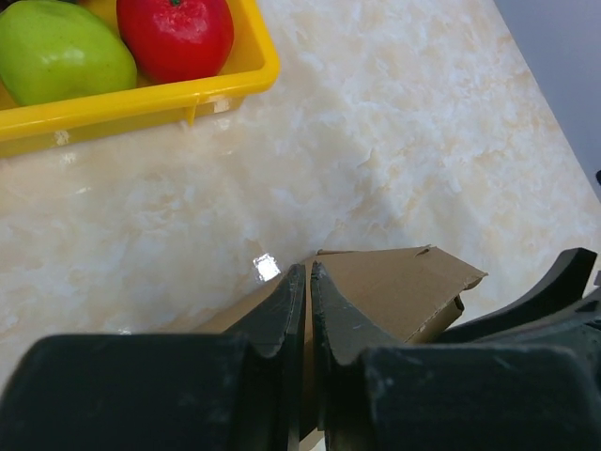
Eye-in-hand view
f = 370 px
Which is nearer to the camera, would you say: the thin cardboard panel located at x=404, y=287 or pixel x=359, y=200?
The thin cardboard panel located at x=404, y=287.

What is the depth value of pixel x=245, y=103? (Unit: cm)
The depth is 30.5 cm.

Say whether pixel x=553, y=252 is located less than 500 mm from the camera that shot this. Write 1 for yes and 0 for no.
1

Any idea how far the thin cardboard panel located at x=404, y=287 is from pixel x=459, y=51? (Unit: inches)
Approximately 14.4 in.

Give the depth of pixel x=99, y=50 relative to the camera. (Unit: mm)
The depth is 208 mm.

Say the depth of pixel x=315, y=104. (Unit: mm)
That's 331 mm.

